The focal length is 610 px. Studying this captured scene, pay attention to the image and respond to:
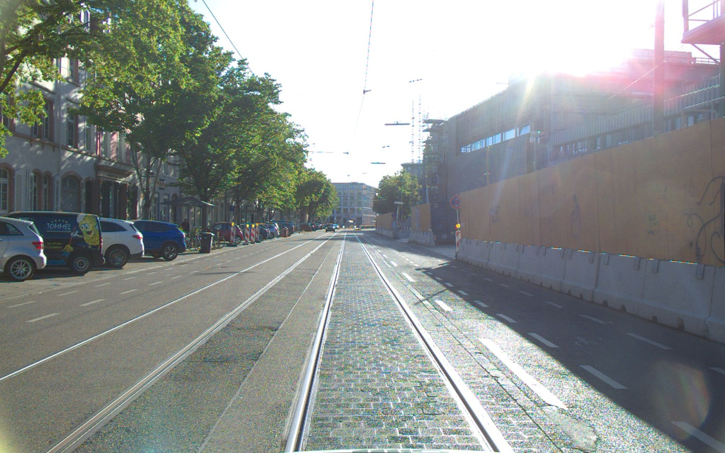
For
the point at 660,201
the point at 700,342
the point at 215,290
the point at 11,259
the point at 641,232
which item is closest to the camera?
the point at 700,342

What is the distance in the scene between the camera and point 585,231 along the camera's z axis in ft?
44.7

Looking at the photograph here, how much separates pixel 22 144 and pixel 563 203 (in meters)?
22.5

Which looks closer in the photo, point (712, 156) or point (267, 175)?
point (712, 156)

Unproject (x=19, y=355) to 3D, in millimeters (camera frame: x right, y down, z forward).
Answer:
(-4042, 1462, 7067)

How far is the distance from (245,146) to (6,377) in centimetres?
3389

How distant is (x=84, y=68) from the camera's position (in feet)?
57.4

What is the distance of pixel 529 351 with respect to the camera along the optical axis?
7423mm

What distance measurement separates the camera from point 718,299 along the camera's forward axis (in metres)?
8.70

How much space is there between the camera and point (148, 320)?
373 inches

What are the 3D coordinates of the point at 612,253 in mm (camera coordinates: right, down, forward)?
(4925, 592, 12311)

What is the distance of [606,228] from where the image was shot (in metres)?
12.5

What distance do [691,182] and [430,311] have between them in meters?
4.62

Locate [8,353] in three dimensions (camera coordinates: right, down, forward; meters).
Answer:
(-4.20, 1.45, 7.12)

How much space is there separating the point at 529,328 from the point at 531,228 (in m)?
9.08

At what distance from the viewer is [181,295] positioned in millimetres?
12896

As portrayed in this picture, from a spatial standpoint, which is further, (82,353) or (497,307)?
(497,307)

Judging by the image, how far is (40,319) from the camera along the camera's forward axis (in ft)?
32.6

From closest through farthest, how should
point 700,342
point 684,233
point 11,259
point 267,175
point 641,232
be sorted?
point 700,342
point 684,233
point 641,232
point 11,259
point 267,175

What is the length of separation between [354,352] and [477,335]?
2.00 meters

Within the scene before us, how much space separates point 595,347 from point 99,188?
3150 centimetres

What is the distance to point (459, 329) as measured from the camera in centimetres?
905

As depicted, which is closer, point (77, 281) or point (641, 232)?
point (641, 232)
